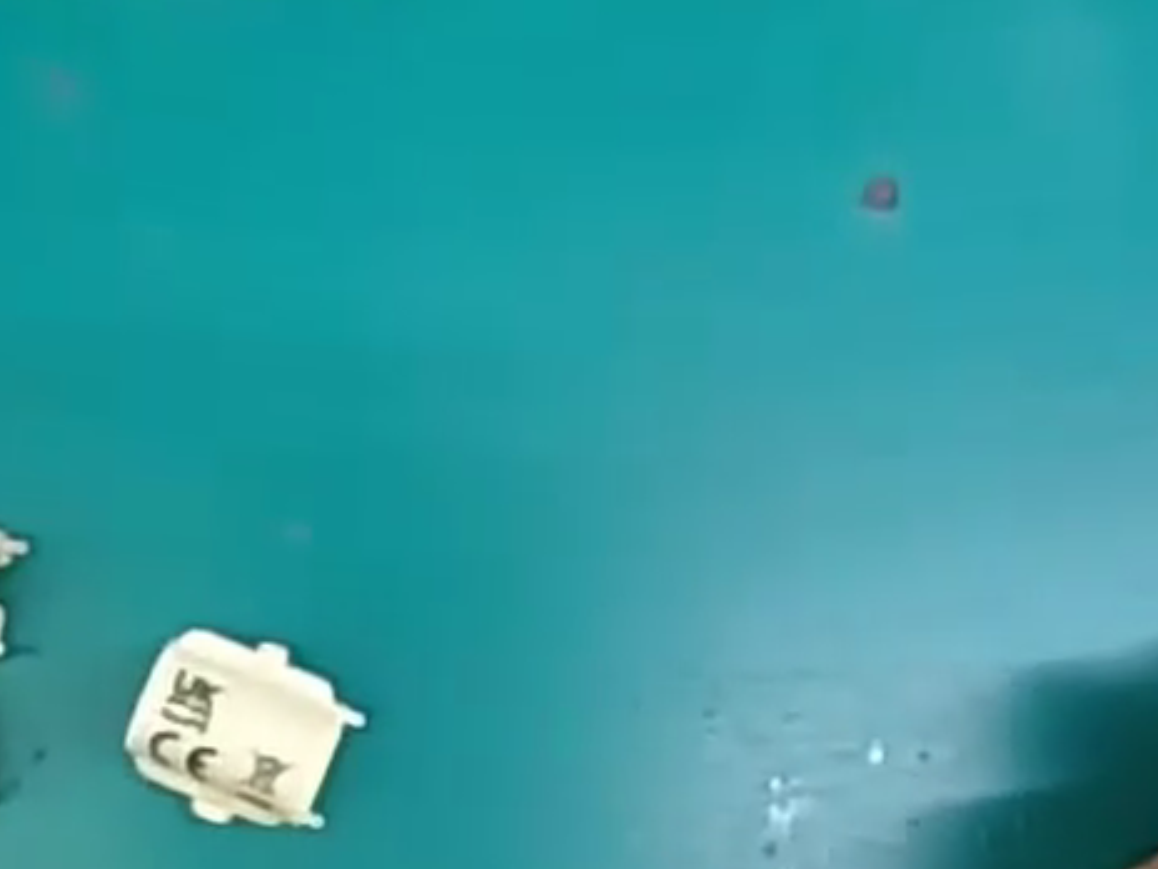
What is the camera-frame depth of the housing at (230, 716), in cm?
21.5
